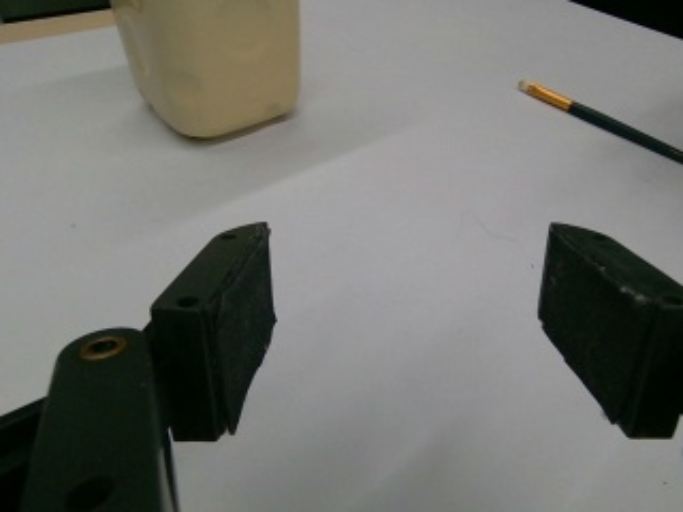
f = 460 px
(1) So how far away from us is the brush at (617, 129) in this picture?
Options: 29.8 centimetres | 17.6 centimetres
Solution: 29.8 centimetres
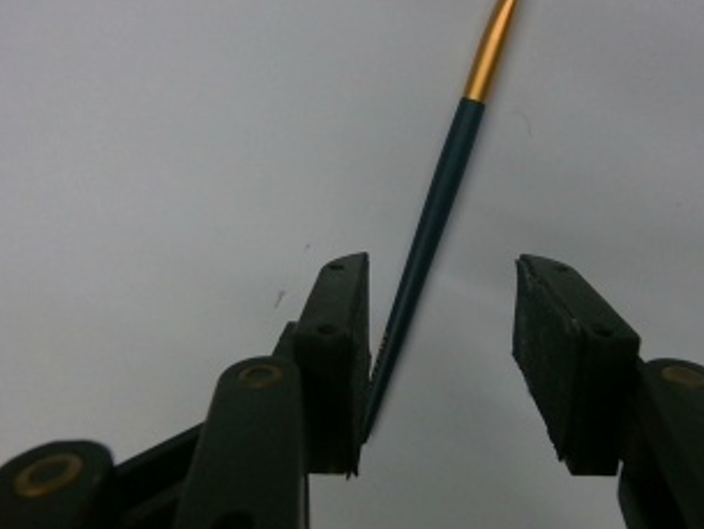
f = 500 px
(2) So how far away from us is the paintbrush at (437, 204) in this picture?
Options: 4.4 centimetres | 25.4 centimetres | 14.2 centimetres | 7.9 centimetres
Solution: 14.2 centimetres
